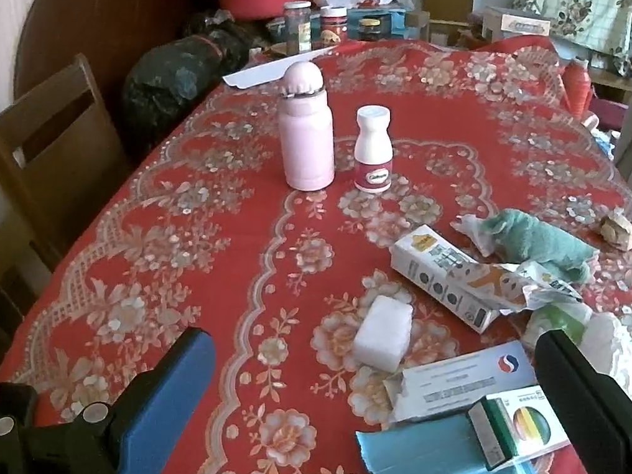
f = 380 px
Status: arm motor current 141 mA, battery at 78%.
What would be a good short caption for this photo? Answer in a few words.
Cluttered table with a red floral cloth
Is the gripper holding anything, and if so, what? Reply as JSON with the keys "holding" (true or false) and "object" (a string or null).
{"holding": false, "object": null}
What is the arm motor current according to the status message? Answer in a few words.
141 mA
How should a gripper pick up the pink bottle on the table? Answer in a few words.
Grip its body and keep it upright
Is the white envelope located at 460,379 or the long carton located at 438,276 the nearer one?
white envelope
